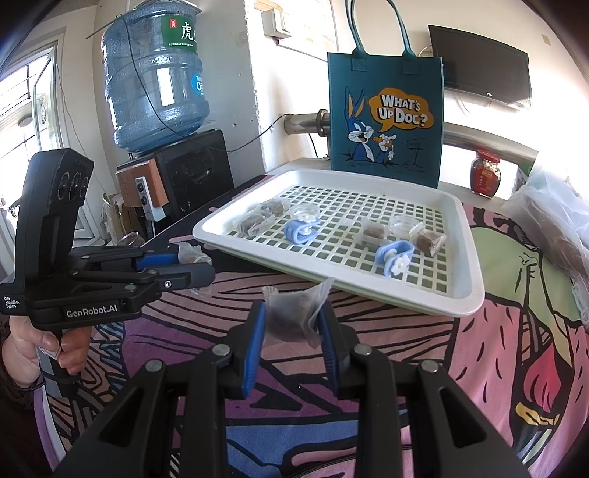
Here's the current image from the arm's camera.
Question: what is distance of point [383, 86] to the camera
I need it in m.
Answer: roughly 0.356 meters

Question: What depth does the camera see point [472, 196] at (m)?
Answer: roughly 0.374 meters

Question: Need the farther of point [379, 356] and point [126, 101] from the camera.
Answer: point [126, 101]

